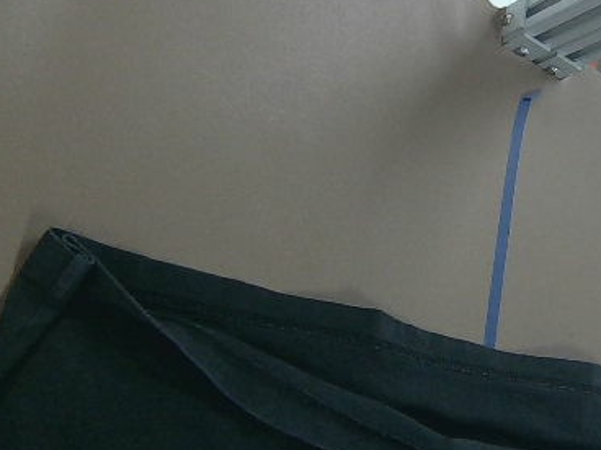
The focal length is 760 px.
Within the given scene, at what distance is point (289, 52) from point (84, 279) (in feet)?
0.574

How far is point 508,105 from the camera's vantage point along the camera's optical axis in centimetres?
52.5

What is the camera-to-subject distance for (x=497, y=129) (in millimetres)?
516

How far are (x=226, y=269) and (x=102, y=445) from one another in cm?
10.2

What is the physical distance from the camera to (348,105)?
1.505 ft

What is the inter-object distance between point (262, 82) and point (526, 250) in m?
0.217

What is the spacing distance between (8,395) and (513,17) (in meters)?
0.392

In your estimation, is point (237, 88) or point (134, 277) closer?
point (134, 277)

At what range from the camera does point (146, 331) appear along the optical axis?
37.8 cm

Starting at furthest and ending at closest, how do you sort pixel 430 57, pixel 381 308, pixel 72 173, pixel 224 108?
1. pixel 430 57
2. pixel 381 308
3. pixel 224 108
4. pixel 72 173

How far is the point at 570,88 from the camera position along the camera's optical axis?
56.0cm

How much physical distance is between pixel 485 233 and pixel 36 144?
28.0cm

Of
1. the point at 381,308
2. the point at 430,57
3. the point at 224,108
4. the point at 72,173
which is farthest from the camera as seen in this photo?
the point at 430,57

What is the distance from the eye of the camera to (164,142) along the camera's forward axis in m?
0.399

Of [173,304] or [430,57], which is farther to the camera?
[430,57]

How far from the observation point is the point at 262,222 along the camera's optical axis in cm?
41.9

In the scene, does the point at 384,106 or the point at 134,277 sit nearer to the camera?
the point at 134,277

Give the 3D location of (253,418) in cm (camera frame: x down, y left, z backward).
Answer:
(9.7, 2.3, -39.3)

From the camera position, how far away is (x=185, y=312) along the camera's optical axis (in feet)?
1.275

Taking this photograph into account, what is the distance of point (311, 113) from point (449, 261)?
12.9 centimetres

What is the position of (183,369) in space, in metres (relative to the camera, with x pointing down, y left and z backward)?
(0.070, 0.056, -0.383)

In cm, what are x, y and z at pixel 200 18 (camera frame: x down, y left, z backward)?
(-11.4, 5.5, -41.9)

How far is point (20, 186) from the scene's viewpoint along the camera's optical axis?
1.192 ft
